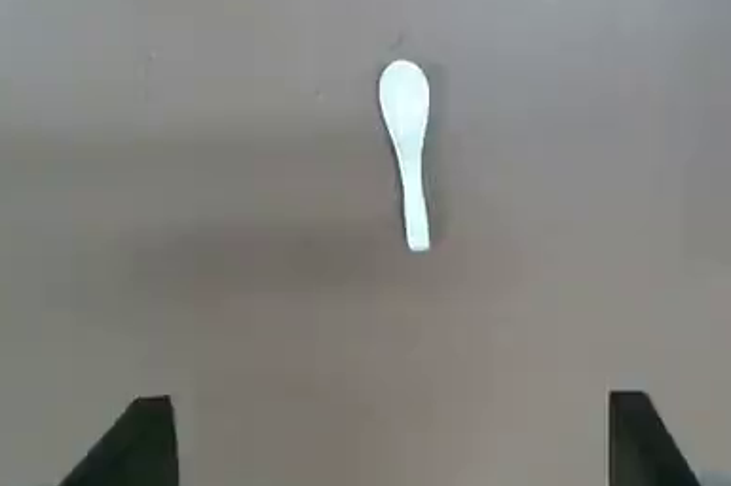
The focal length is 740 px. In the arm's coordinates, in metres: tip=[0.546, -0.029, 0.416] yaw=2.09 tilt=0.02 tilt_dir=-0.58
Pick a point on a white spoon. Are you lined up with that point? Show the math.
White spoon: pixel (405, 84)
Going straight down, the gripper lands at: (438, 145)
Offset right in the image ≈ -0.023 m
Offset up in the image ≈ 0.048 m
Image right, in the arm's axes = (cos(yaw), sin(yaw)) = (cos(2.09), sin(2.09)) = (-0.496, 0.868)
Image up, in the arm's axes = (-sin(yaw), cos(yaw)) = (-0.868, -0.496)
Move = offset right × image right + offset up × image up = -0.023 × (-0.496, 0.868) + 0.048 × (-0.868, -0.496) = (-0.030, -0.044) m
New position = tip + move = (0.546, -0.029) + (-0.030, -0.044) = (0.516, -0.073) m
Distance to move = √((-0.030)² + (-0.044)²) = 0.053 m
Lined up (within 0.02 m)? 0.053 ≥ 0.02, so no
